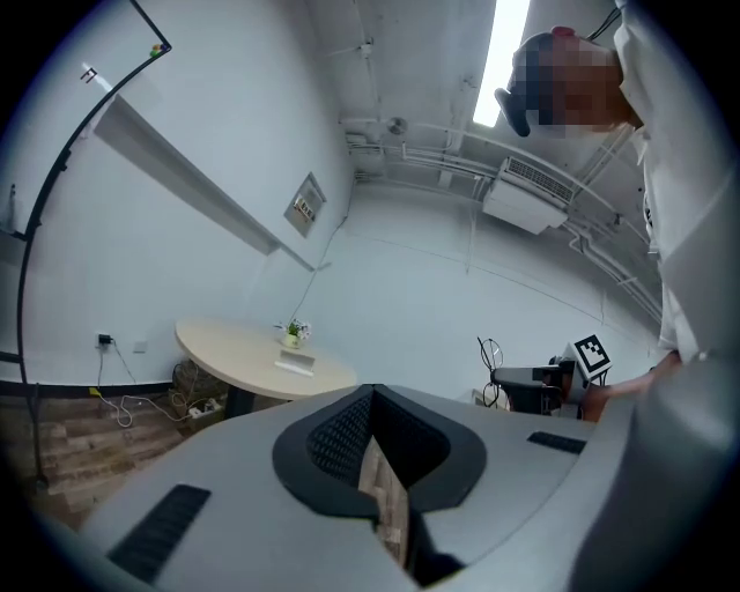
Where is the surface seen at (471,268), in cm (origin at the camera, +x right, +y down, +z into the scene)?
(132.4, -35.0, 205.6)

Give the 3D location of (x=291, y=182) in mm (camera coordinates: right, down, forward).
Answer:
(-698, -1041, 1358)

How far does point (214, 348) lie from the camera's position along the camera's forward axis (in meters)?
0.53

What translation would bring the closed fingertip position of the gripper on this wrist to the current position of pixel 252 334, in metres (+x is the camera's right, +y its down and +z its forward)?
(-0.717, 0.185, 0.835)

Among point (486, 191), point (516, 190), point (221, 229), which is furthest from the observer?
point (486, 191)

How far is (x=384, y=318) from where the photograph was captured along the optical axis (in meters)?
2.08

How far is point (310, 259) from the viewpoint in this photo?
2.06 metres

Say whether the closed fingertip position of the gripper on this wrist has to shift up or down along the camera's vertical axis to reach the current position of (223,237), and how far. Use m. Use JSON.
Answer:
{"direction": "up", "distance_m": 0.501}

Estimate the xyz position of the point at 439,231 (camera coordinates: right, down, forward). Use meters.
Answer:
(0.980, -0.881, 2.225)

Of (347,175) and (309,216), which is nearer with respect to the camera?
(309,216)

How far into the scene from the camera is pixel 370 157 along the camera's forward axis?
6.816 feet

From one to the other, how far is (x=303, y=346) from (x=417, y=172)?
9.143 feet

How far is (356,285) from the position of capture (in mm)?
2221

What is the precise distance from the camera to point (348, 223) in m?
2.45

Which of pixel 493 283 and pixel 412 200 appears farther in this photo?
pixel 412 200

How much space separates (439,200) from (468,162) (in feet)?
2.30

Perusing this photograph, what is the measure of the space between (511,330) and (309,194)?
2883 mm

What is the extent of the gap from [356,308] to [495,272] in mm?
1881

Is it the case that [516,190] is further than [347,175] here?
No

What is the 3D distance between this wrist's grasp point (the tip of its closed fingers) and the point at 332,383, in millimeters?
738

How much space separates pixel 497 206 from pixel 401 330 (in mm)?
2032

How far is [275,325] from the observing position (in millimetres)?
1833

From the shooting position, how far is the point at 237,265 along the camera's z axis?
4.231 ft

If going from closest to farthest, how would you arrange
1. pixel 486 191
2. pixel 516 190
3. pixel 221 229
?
pixel 221 229
pixel 516 190
pixel 486 191

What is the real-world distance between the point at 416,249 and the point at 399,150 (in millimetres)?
1326

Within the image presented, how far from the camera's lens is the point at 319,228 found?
2044 mm

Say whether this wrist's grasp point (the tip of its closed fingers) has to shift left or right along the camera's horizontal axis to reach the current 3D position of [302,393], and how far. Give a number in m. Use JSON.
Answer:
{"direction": "left", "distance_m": 0.235}
